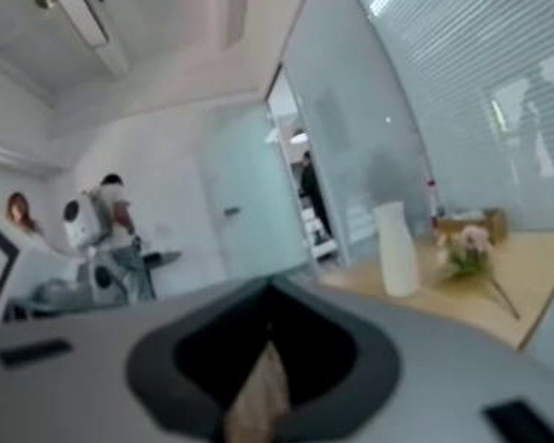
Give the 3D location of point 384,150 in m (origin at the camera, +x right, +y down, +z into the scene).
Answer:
(0.582, -0.362, 1.117)

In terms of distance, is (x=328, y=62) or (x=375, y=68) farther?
(x=328, y=62)

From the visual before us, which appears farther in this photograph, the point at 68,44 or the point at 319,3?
the point at 68,44

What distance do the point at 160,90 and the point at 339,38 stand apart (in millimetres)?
2490

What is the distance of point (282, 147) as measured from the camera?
9.076ft

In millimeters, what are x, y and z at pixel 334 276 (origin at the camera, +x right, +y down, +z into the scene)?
(208, 202, 831)

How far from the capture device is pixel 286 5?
1312 millimetres

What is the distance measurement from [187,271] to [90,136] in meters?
2.185

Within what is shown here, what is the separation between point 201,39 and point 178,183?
211.8 centimetres

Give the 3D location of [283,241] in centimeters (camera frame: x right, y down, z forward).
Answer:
(8.3, 25.0, 282.5)

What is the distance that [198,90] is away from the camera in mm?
2552

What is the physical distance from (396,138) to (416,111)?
188 mm

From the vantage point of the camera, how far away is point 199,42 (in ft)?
8.203

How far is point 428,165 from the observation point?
86.7 centimetres

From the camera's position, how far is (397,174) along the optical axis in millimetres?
1092

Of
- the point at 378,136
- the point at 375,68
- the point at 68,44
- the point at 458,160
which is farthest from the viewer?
the point at 68,44

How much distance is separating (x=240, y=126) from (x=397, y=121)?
2133 mm

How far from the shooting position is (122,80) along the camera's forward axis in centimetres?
233.4

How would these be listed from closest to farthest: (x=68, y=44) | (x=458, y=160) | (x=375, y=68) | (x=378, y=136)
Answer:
(x=458, y=160) < (x=375, y=68) < (x=378, y=136) < (x=68, y=44)

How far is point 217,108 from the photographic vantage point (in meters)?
2.598

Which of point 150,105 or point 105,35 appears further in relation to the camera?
point 150,105

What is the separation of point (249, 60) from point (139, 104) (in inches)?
64.86

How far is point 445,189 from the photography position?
2.795 ft
